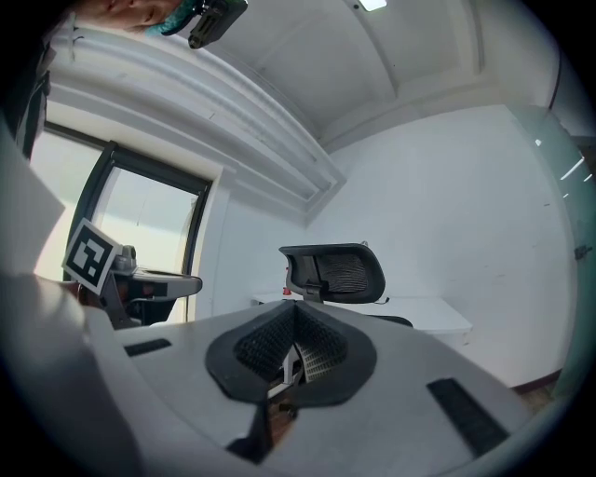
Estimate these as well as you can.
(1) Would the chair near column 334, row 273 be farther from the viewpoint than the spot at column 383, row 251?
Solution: No.
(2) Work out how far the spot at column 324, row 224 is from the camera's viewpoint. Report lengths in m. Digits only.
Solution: 1.46
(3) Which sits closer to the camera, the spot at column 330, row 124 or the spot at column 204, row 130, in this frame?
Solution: spot at column 204, row 130
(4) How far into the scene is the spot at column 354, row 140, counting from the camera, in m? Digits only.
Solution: 1.55
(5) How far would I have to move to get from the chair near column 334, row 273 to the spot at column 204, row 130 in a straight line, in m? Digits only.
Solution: 1.33
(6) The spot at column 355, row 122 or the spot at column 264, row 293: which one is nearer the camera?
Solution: spot at column 264, row 293
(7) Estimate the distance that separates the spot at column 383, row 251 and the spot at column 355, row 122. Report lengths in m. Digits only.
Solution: 1.82
